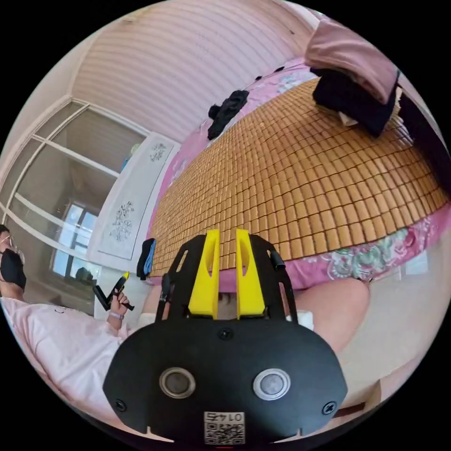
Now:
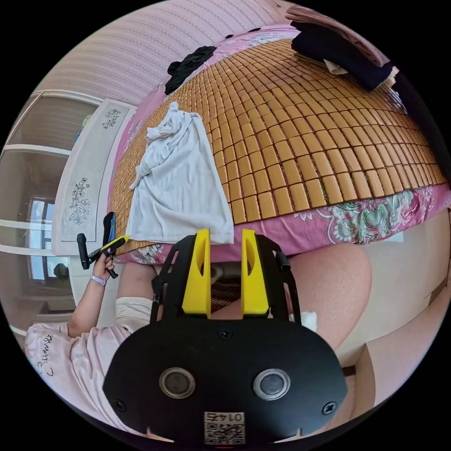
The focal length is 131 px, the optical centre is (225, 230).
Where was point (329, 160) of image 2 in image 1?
[333, 217]
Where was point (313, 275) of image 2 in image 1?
[314, 302]
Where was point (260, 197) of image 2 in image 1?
[280, 245]
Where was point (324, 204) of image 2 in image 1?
[325, 250]
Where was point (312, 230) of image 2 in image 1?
[316, 270]
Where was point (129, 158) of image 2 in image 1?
[175, 194]
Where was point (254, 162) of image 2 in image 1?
[279, 218]
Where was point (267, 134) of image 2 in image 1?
[290, 195]
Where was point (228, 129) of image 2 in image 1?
[262, 188]
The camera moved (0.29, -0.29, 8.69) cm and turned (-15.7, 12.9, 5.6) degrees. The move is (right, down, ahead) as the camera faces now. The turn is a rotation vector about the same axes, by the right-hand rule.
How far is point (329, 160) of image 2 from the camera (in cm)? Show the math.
In image 1: (333, 217)
Lens distortion: too large to triangulate
Depth ~ 13.4 cm
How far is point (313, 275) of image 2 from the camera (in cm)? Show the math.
In image 1: (314, 302)
Lens distortion: too large to triangulate
Depth ~ 13.8 cm
